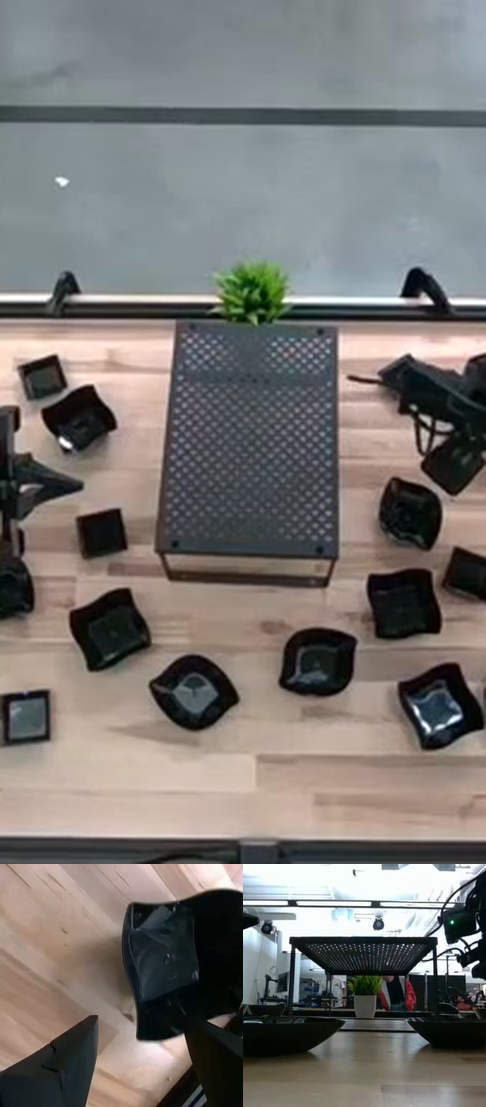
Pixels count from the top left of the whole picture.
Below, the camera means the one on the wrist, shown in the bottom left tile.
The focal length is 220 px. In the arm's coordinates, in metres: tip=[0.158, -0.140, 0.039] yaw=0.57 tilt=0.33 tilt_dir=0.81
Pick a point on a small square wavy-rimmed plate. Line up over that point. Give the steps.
Small square wavy-rimmed plate: at (184, 958)
Spot straight below the gripper: (113, 991)
Offset right in the image ≈ 0.048 m
Offset up in the image ≈ 0.024 m
Image right, in the arm's axes = (cos(yaw), sin(yaw)) = (cos(0.57), sin(0.57)) = (0.842, 0.540)
Image up, in the arm's axes = (-sin(yaw), cos(yaw)) = (-0.540, 0.842)
Move = offset right · image right + offset up · image up = 0.048 · (0.842, 0.540) + 0.024 · (-0.540, 0.842) = (0.027, 0.046) m
Goal = tip + move = (0.158, -0.140) + (0.027, 0.046) = (0.185, -0.094) m
Distance to move = √(0.027² + 0.046²) = 0.053 m
Lined up to begin with (within 0.02 m)? 0.053 ≥ 0.02, so no
